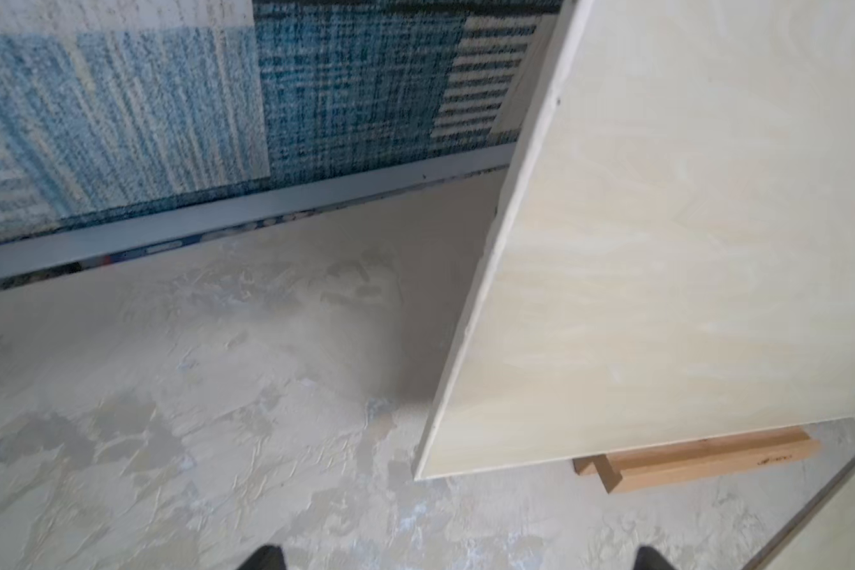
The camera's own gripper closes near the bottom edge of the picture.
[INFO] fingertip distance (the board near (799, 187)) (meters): 0.158
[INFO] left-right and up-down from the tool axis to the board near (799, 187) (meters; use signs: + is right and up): [0.115, 0.062]
